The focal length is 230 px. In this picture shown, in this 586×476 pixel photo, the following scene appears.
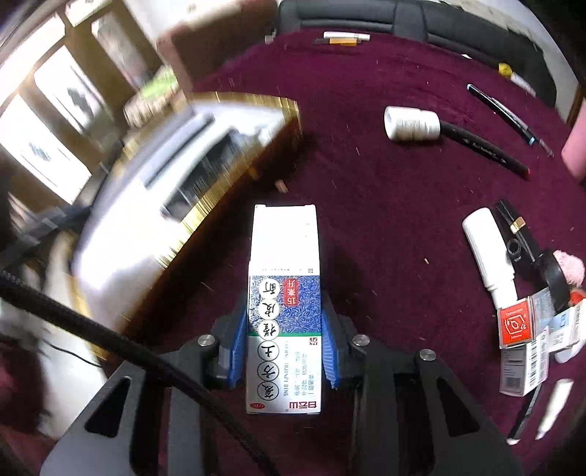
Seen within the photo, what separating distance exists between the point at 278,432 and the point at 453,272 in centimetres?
18.3

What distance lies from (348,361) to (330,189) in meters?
0.159

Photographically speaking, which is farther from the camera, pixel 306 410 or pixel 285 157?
pixel 285 157

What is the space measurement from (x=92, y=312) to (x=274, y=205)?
0.277 m

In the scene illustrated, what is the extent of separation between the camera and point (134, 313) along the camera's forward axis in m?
0.161

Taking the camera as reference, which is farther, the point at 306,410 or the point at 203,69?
the point at 203,69

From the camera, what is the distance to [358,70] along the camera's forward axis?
0.285 metres

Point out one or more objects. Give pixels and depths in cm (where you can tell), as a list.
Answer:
- black pen (483, 150)
- maroon tablecloth (385, 220): 17.4 cm
- white tube (489, 253)
- white ribbed cap (412, 123): 18.2 cm
- gold-rimmed tray (234, 157): 21.4 cm

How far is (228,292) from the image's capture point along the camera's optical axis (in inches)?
7.20

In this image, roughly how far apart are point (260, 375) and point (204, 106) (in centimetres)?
35.3

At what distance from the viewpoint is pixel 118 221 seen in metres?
0.265

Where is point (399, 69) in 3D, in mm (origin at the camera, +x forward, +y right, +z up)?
(270, 206, 300)

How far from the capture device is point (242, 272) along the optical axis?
0.187 m

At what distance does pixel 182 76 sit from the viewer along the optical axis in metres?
0.972

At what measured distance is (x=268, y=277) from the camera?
11.5 centimetres

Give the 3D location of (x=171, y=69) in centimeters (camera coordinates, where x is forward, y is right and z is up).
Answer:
(92.9, -64.7, 101.5)

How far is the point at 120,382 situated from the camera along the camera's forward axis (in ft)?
0.166

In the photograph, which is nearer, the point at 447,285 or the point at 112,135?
the point at 447,285
